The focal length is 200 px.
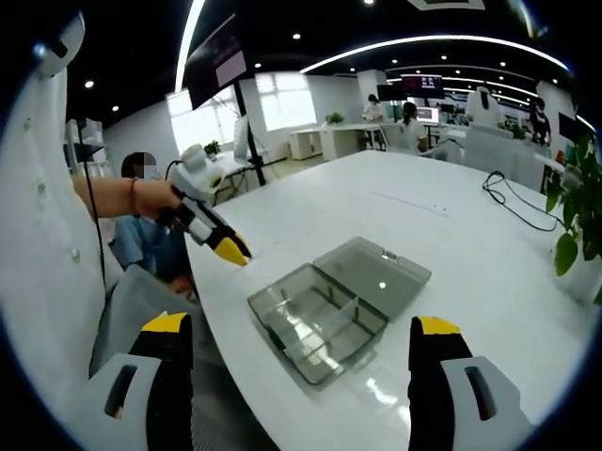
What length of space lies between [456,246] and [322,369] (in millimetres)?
347

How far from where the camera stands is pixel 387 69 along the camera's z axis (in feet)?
12.938

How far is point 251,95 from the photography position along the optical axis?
421.1cm

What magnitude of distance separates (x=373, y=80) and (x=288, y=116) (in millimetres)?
2711

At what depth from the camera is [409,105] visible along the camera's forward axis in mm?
1605

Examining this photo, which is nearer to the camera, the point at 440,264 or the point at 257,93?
the point at 440,264

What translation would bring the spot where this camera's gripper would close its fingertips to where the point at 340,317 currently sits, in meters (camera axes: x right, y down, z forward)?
(0.044, 0.047, 0.103)

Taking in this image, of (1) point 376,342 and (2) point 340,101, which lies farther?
(2) point 340,101

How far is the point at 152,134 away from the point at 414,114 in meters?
5.201

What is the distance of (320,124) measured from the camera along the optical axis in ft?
17.525

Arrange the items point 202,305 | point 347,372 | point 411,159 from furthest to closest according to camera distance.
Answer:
1. point 411,159
2. point 202,305
3. point 347,372

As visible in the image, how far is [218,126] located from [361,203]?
484.0 centimetres

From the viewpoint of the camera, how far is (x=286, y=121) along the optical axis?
15.961 ft

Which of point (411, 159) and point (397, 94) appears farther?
point (397, 94)

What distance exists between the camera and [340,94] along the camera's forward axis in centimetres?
523.6

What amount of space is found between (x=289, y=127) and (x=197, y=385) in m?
5.676

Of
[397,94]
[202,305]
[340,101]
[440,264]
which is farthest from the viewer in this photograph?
[340,101]

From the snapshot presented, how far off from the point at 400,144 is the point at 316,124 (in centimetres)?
419.7

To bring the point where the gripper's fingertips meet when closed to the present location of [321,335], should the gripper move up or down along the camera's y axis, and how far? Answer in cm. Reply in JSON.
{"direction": "down", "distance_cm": 7.9}

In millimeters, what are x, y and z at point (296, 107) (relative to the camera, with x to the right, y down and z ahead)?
(-137, -3449, 4854)

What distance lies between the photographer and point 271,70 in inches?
161.77

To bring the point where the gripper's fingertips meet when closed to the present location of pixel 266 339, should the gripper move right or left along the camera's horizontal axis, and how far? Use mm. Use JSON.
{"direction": "left", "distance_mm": 54}

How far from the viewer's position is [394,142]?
1840 millimetres

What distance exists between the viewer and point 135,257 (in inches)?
27.41

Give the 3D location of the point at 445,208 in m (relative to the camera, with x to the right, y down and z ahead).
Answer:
(0.399, -0.061, 0.447)

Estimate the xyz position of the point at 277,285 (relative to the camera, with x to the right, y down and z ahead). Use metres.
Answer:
(-0.035, 0.083, 0.289)

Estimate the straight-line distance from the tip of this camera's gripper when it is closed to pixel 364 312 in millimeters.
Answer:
140
